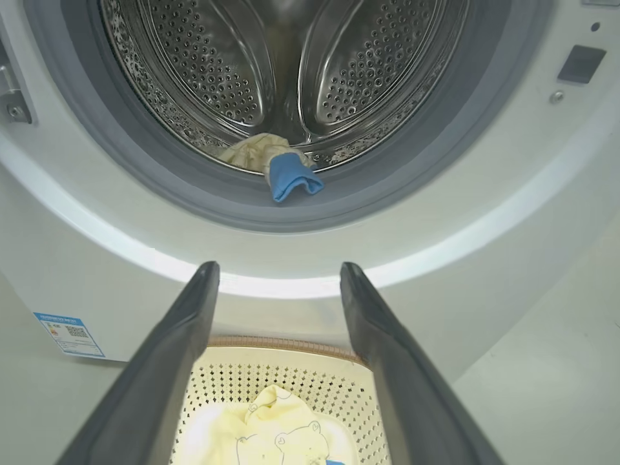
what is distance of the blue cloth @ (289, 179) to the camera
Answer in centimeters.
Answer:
It's about 29.4 centimeters away.
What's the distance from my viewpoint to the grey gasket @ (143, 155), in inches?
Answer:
9.7 inches or so.
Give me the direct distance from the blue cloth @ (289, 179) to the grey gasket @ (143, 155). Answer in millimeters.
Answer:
Around 128 millimeters.
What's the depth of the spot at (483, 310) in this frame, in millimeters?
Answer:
Its depth is about 352 millimeters.
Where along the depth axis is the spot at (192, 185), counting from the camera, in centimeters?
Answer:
I'd say 26.9 centimeters.
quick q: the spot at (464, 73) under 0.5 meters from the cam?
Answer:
yes
